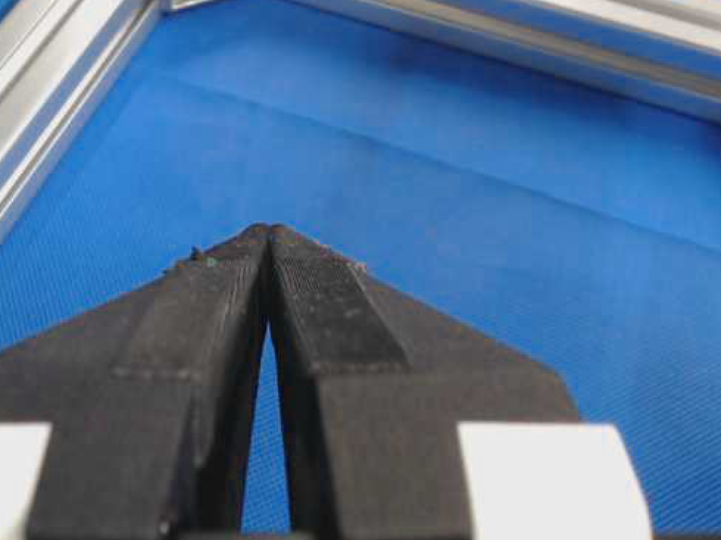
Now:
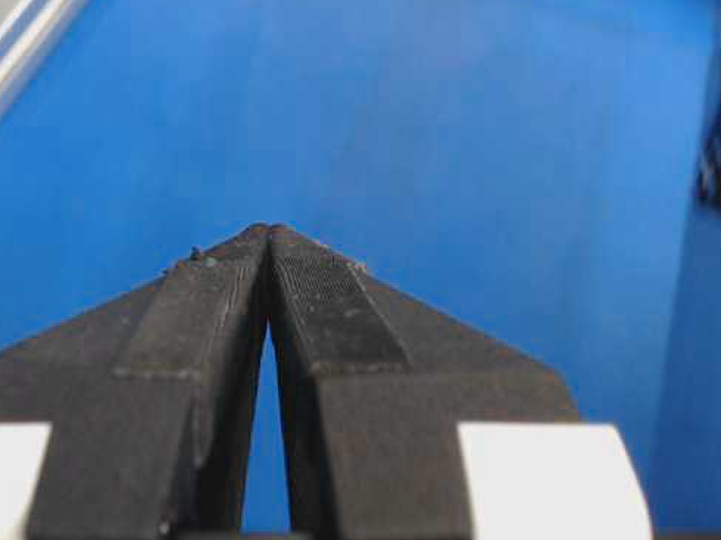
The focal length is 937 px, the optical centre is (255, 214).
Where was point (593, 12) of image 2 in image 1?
[642, 224]
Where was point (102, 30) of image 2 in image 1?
[44, 252]
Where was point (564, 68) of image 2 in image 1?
[610, 304]
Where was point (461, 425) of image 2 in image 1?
on the gripper
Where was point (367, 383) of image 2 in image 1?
on the gripper
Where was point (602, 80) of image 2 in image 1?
[657, 321]
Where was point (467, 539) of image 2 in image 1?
on the gripper
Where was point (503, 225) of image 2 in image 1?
out of view
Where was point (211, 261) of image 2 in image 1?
on the gripper
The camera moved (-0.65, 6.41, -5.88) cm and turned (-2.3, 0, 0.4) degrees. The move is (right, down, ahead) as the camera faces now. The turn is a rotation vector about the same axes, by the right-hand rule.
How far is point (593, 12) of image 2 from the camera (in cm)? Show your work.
Match in image 1: (642, 224)
Lens distortion: small
Corrected for the turn = (642, 224) rotated by (2.3, 0, -0.4) degrees = (642, 184)
Shift in y = 184 − 12 = 172 px
Pixels from centre = 184 − 214 = -30 px
Depth = (focal length × move down − pixels from centre × move ahead) ÷ shift = (937 × 6.41 − (-30) × (-5.88)) ÷ 172 = (6006.17 − 176.4) ÷ 172 = 5829.77 ÷ 172 = 33.9 cm
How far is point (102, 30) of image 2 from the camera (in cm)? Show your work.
Match in image 1: (44, 252)
Lens distortion: small
Corrected for the turn = (44, 252) rotated by (2.3, 0, -0.4) degrees = (44, 216)
Shift in y = 216 − 30 = 186 px
Pixels from centre = 216 − 214 = 2 px
Depth = (focal length × move down − pixels from centre × move ahead) ÷ shift = (937 × 6.41 − 2 × (-5.88)) ÷ 186 = (6006.17 − (-11.76)) ÷ 186 = 6017.93 ÷ 186 = 32.4 cm
